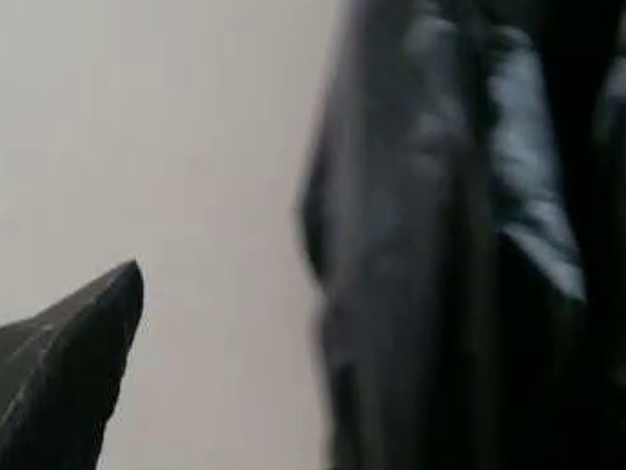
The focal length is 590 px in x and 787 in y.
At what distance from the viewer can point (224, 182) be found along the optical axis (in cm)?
30.1

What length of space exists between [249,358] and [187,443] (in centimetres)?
7.7

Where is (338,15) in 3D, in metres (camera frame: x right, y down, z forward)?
(0.010, -0.070, 0.251)

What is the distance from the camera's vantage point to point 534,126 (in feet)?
0.582

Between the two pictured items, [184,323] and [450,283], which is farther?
[184,323]

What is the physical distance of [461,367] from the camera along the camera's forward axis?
0.183 metres

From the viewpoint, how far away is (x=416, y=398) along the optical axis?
0.189 metres

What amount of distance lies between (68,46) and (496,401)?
0.267m

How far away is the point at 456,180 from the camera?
17.6cm

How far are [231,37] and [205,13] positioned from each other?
0.61 inches

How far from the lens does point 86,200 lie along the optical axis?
349 millimetres

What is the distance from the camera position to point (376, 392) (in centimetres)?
19.8

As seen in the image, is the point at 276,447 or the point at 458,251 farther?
the point at 276,447

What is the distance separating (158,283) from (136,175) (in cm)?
4.9

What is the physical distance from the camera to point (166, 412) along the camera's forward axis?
36.9 centimetres

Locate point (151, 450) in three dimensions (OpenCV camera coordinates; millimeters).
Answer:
(-107, 106, 384)

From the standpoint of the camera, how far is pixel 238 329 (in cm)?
32.4

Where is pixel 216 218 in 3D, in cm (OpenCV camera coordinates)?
(-5.1, -0.6, 30.9)

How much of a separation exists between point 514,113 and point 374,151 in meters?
0.045

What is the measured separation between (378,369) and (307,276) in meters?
0.100
